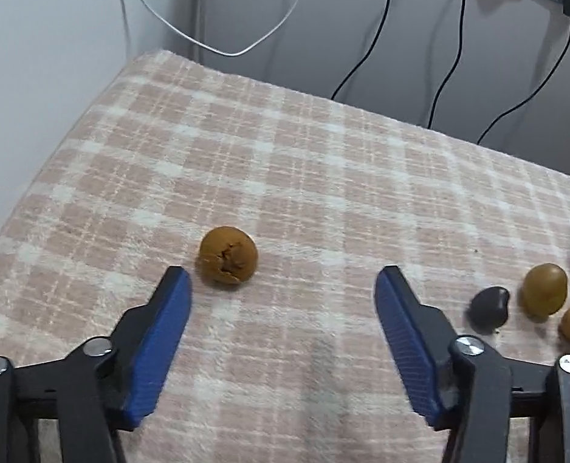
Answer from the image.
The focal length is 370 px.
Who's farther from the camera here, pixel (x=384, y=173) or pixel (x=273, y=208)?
pixel (x=384, y=173)
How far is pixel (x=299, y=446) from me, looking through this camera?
around 13.3 cm
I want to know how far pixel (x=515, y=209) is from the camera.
around 26.6 cm
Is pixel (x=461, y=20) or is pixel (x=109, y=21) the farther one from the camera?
pixel (x=461, y=20)
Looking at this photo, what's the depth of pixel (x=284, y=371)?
around 15.4 cm
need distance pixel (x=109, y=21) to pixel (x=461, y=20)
around 40.6 cm
